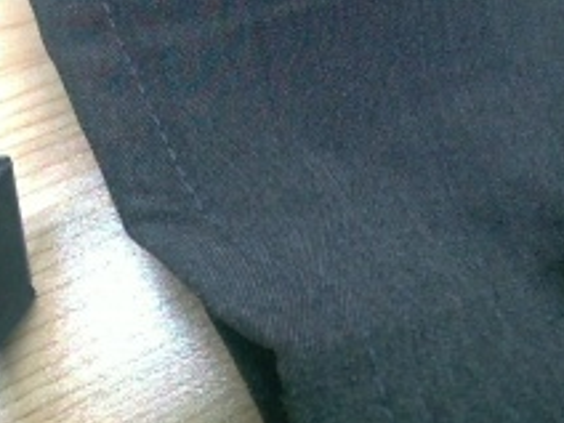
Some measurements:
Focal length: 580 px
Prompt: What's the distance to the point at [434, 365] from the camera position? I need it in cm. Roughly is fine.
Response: Maybe 9 cm.

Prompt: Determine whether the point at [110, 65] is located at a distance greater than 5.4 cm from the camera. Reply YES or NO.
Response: YES

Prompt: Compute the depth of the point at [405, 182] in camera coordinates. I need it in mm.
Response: Roughly 98 mm.

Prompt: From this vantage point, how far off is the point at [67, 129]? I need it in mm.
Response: Roughly 97 mm.

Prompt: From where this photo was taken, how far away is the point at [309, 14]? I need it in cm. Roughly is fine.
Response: 10 cm, roughly.

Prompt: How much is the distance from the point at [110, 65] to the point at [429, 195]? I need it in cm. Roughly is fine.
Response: It comes to 6 cm.

